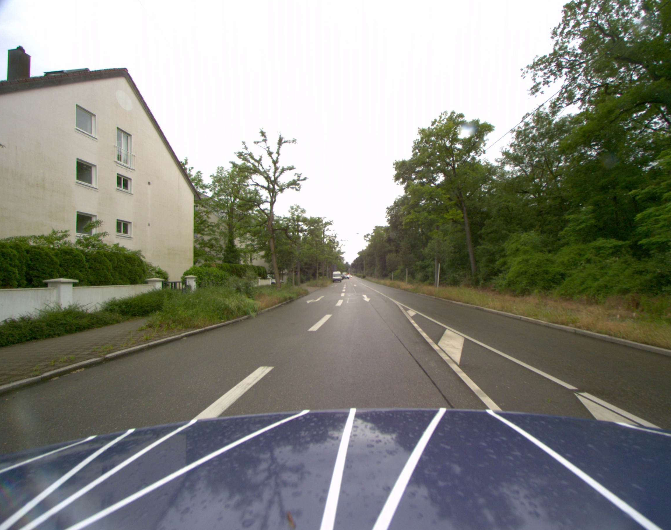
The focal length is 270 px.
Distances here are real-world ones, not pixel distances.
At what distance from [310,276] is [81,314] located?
47.9 m

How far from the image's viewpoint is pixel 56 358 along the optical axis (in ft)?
18.5

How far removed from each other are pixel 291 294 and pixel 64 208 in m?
11.6

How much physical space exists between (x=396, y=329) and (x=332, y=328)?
201 cm

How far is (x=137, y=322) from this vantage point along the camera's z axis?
9607 millimetres

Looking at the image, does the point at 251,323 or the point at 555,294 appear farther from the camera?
the point at 555,294

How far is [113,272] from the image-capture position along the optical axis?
423 inches

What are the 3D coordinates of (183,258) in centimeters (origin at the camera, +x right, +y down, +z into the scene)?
(-1143, -43, 2116)

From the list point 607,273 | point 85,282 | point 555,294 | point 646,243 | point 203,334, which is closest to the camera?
point 203,334

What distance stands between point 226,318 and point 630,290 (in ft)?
54.0

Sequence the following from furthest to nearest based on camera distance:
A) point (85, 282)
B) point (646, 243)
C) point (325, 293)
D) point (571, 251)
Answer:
1. point (325, 293)
2. point (571, 251)
3. point (646, 243)
4. point (85, 282)

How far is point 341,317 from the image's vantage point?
10286 millimetres

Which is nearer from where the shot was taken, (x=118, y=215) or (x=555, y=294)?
(x=555, y=294)

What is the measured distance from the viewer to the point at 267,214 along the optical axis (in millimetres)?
19578

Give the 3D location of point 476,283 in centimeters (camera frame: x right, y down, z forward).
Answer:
(1455, 190, 2608)

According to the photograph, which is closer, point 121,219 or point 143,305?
point 143,305

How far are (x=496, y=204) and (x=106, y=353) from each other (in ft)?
89.9

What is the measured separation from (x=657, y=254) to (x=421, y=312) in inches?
411

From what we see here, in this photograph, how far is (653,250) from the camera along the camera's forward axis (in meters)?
10.6

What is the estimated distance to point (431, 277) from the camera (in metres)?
40.8

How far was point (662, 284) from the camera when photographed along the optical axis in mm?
10043

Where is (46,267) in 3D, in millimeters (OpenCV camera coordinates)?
(-8543, 112, 8564)

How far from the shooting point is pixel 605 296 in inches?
452
